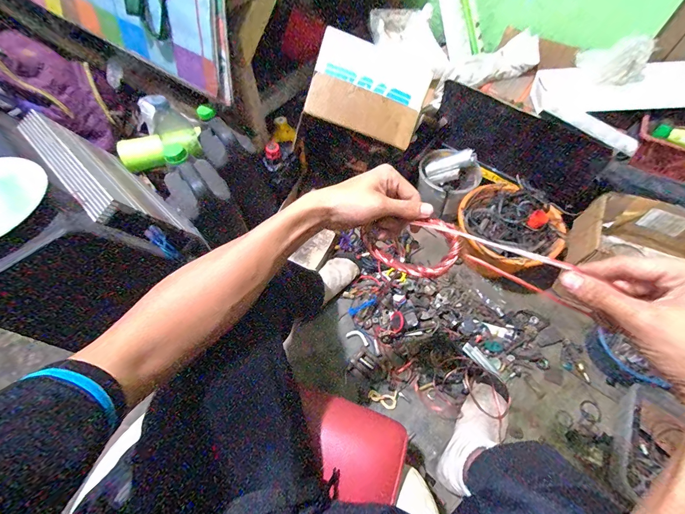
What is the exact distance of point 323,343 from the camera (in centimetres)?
78.5

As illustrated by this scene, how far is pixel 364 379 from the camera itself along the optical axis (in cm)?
73.2

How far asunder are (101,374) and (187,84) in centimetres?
76.6

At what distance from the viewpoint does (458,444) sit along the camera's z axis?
2.125 ft

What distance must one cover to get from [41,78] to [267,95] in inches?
23.95

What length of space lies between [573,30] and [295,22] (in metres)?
0.771

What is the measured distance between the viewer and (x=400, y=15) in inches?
39.35

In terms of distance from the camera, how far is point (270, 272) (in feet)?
1.131

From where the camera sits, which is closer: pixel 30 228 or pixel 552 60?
pixel 30 228

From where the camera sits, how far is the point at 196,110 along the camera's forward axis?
79.8 centimetres

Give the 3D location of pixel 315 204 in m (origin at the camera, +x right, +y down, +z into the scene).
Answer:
(-0.030, -0.056, 0.338)

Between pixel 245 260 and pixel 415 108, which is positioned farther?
pixel 415 108

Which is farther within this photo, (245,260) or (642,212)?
(642,212)

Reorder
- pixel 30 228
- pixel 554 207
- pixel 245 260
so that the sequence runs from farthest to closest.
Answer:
1. pixel 554 207
2. pixel 30 228
3. pixel 245 260

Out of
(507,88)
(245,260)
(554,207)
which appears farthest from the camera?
(507,88)

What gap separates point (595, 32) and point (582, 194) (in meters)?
0.460

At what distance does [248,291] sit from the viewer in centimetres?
33.0

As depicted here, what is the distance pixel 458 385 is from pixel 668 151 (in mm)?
761

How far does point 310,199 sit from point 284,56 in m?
0.670

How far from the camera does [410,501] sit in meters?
0.479

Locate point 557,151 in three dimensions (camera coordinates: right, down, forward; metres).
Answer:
(0.529, -0.259, 0.769)

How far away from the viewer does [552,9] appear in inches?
34.17

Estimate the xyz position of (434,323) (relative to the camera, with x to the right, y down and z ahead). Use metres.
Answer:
(0.233, 0.168, 0.790)
